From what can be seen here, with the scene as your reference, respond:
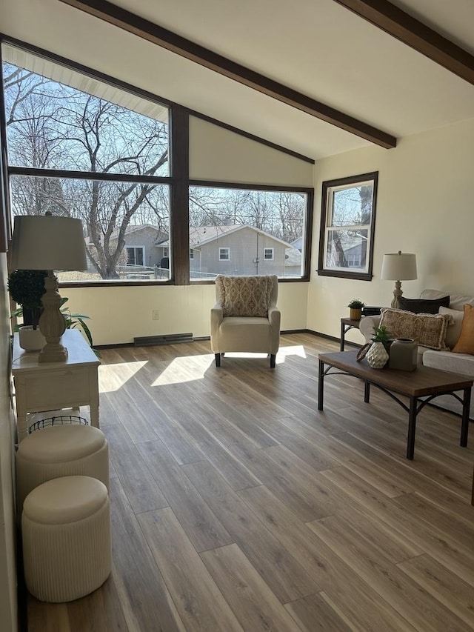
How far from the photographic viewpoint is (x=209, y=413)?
3641mm

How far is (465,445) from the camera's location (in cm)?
307

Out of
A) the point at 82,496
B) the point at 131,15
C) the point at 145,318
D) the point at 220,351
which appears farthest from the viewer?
the point at 145,318

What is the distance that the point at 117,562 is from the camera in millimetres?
1957

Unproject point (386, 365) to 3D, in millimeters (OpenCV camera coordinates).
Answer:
(1062, 351, 3299)

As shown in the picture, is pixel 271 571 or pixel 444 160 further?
pixel 444 160

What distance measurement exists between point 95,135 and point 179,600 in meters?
5.07

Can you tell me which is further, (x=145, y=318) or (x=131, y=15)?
(x=145, y=318)

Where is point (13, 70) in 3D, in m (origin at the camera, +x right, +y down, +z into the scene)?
(-2.41, -2.65, 5.03)

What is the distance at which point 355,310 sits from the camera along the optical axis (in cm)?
516

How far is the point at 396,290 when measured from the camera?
15.6 feet

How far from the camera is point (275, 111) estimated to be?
17.1ft

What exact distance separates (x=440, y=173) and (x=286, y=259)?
8.32 ft

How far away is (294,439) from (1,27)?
194 inches

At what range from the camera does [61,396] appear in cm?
256

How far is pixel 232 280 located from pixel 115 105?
98.9 inches

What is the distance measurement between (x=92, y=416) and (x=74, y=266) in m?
0.89

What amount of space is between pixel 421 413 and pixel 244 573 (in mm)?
2315

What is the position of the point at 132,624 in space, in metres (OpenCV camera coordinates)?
(-0.37, 1.08, 1.64)

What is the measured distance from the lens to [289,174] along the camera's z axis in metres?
6.41

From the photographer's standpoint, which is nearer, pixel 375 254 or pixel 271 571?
pixel 271 571

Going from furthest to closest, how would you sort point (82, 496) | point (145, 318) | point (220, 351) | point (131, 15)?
point (145, 318) > point (220, 351) > point (131, 15) > point (82, 496)

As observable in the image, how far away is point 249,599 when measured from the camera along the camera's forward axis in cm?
176
